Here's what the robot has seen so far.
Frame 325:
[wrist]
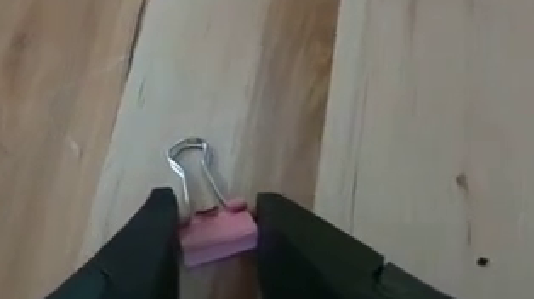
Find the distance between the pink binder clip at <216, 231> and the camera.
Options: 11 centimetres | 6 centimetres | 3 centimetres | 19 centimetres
11 centimetres
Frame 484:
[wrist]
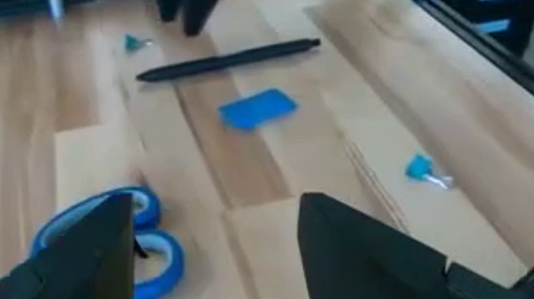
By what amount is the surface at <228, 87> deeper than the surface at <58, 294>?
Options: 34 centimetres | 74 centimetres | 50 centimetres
34 centimetres
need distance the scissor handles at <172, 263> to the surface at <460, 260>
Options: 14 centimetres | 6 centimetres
14 centimetres
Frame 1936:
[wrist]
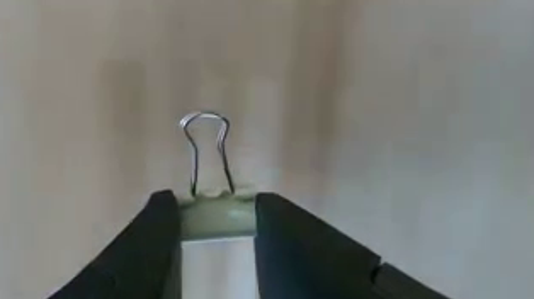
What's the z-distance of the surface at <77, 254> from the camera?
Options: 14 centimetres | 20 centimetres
14 centimetres
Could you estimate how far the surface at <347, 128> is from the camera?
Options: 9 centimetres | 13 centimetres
13 centimetres
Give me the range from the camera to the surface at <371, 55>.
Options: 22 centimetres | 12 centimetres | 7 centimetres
12 centimetres
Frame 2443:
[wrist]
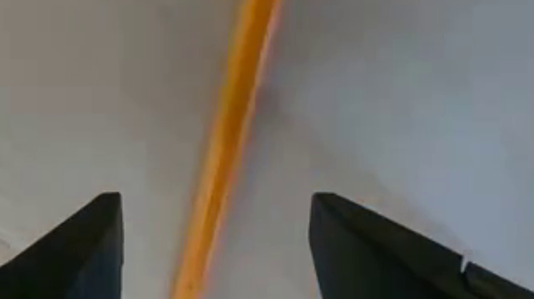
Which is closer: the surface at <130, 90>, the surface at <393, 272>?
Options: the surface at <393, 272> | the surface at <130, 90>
the surface at <393, 272>
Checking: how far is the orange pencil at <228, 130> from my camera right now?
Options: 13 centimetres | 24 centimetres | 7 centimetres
13 centimetres
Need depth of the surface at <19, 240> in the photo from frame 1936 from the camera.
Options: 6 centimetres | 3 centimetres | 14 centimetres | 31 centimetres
14 centimetres
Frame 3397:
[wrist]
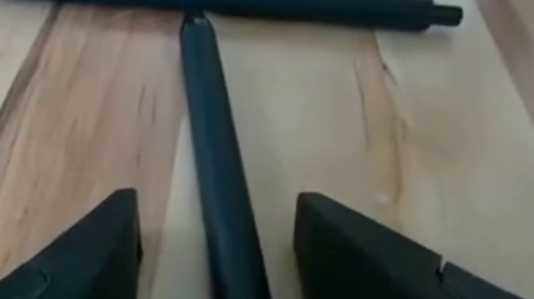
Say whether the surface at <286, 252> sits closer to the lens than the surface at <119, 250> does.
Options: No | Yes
No
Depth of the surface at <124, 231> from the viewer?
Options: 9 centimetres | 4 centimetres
9 centimetres
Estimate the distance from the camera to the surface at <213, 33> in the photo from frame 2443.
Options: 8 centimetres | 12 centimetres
12 centimetres
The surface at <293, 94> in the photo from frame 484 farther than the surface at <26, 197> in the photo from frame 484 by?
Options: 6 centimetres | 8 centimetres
8 centimetres
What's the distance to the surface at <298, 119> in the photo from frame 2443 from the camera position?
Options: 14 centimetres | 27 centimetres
14 centimetres
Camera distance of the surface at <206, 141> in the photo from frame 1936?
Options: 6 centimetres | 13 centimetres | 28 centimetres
13 centimetres
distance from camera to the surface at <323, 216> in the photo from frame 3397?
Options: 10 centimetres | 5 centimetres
10 centimetres
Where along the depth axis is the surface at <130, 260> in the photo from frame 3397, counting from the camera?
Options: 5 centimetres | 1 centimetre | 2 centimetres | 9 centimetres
9 centimetres
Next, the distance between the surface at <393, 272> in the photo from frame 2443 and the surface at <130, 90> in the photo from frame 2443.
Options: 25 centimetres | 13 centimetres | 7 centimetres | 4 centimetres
7 centimetres
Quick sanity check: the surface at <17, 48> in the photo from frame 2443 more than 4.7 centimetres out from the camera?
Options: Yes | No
Yes
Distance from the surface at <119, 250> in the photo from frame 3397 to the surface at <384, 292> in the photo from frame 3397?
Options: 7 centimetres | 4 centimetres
4 centimetres
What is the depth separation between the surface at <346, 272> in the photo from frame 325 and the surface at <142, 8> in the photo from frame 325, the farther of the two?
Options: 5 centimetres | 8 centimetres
5 centimetres
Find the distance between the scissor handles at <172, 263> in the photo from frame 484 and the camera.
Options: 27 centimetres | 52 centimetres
27 centimetres
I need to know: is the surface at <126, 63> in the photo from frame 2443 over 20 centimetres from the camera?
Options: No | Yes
No
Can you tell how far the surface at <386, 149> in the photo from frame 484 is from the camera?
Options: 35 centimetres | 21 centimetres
35 centimetres
